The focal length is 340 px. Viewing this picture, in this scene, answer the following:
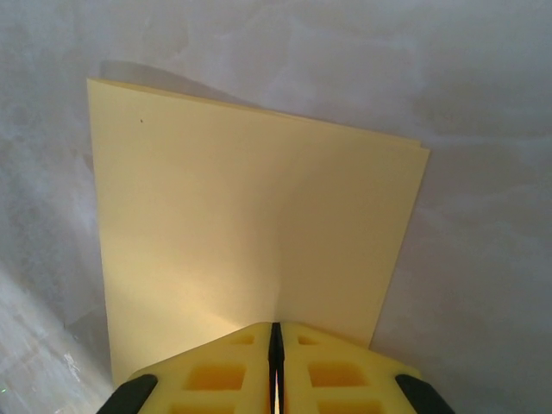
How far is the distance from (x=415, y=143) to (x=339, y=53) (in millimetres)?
23

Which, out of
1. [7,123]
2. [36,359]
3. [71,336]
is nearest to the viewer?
[7,123]

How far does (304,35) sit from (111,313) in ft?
0.43

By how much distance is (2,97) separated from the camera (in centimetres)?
14.1

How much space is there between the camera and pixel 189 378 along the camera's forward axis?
66 mm

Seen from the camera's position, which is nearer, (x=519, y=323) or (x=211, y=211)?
(x=519, y=323)

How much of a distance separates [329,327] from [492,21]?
0.07 metres

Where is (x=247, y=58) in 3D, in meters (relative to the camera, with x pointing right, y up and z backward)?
(-0.007, 0.034, -0.076)

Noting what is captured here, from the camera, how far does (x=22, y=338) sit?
0.705 ft

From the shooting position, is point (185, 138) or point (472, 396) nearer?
point (472, 396)

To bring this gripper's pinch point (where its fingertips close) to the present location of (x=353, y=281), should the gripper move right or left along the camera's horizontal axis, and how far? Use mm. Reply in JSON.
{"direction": "right", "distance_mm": 17}

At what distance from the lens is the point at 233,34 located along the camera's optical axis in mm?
76

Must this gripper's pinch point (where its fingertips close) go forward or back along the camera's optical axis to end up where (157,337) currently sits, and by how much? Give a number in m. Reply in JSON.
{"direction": "forward", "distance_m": 0.035}

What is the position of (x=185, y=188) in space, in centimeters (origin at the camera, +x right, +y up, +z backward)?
(-2.6, 0.6, -9.8)

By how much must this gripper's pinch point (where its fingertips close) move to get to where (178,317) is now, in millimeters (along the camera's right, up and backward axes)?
(-35, -2, -24)

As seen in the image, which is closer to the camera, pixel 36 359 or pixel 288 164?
pixel 288 164

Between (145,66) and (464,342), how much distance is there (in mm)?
103

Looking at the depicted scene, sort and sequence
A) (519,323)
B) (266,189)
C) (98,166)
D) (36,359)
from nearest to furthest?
(519,323) < (266,189) < (98,166) < (36,359)

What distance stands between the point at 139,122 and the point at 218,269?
4.9 centimetres

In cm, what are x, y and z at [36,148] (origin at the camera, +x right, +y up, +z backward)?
(-9.8, 2.5, -13.8)

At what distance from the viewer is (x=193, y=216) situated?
0.10 m

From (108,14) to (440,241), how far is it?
0.10m

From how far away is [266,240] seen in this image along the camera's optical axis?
0.09 metres

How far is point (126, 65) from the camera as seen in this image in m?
0.10

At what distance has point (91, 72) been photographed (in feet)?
0.35

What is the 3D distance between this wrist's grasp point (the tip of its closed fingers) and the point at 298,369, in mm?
28

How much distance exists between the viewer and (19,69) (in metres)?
0.13
